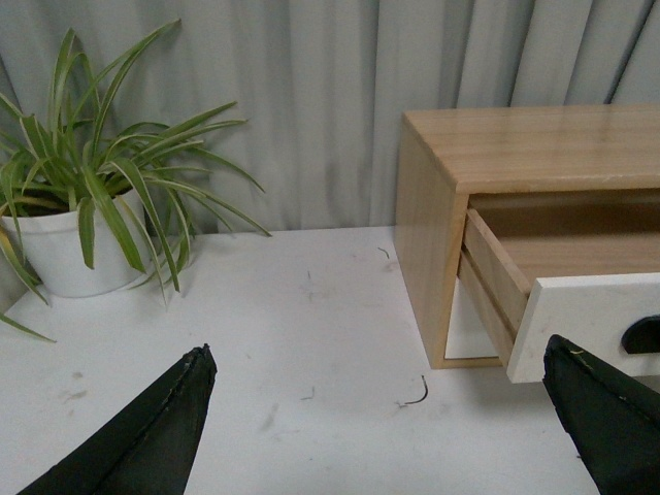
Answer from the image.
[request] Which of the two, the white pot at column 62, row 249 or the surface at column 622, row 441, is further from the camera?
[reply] white pot at column 62, row 249
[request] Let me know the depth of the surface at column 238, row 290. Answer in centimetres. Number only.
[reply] 54.7
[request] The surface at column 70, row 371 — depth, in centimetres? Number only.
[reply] 43.2
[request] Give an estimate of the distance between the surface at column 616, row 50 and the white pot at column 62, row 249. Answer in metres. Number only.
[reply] 0.745
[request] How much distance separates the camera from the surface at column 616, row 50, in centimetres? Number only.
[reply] 53.6
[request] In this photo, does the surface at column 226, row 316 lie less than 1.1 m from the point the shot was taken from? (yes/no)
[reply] Yes
